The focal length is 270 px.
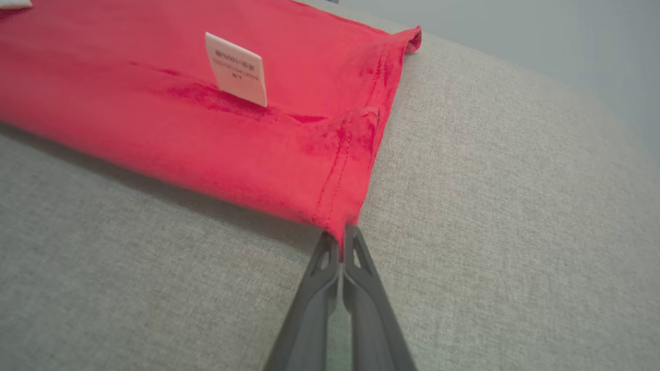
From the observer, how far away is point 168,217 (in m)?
0.115

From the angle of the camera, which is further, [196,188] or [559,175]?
[559,175]

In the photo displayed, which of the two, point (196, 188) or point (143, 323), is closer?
point (143, 323)

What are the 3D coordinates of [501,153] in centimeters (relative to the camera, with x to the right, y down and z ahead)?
(11.7, -2.2, 18.0)

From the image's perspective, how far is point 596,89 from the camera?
1.647 feet

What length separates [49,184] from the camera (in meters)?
0.117

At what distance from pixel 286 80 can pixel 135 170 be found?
101mm

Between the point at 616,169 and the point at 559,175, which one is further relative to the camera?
the point at 616,169

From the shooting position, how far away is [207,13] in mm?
217

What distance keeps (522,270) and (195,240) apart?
0.506 feet

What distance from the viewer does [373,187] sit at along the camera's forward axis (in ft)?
0.461

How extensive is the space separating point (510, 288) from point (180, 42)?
0.801 feet

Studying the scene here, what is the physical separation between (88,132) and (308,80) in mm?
121

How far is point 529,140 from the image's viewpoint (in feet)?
0.650

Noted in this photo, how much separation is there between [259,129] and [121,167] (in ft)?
0.220

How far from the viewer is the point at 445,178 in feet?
0.506

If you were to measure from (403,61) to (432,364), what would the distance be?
0.229 metres

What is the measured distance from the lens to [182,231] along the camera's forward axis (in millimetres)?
112

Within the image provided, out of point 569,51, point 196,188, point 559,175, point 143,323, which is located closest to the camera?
point 143,323

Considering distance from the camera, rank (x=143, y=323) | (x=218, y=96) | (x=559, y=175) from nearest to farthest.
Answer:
(x=143, y=323)
(x=218, y=96)
(x=559, y=175)

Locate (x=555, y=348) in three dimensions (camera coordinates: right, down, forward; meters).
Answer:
(0.099, 0.071, 0.105)

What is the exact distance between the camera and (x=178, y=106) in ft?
0.484

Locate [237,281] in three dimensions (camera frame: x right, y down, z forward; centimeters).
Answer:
(-3.7, 3.8, 10.3)
